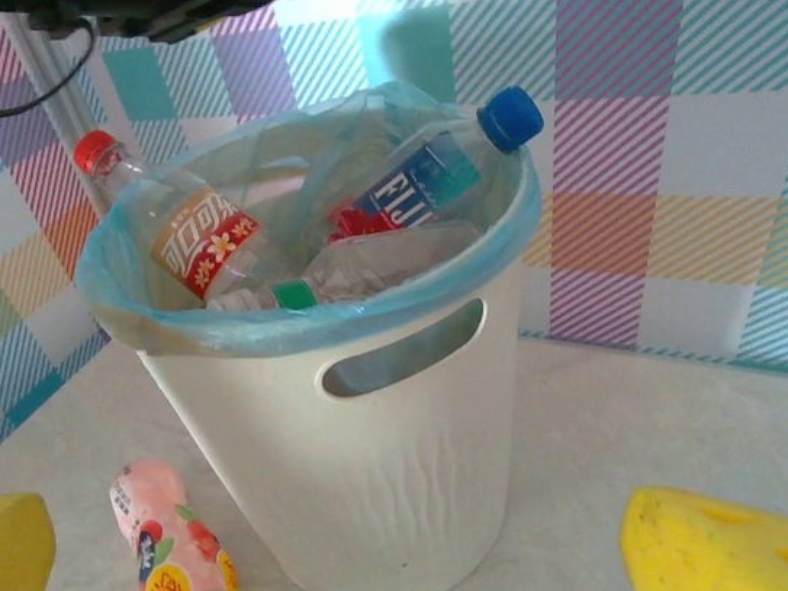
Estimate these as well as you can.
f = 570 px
Of the left or right border of the picture, which does the pink-labelled bottle at (189, 583) sit nearer to? left
Which side of the pink-labelled bottle at (189, 583) is its near side to the gripper, left or right, as the camera sees it? right
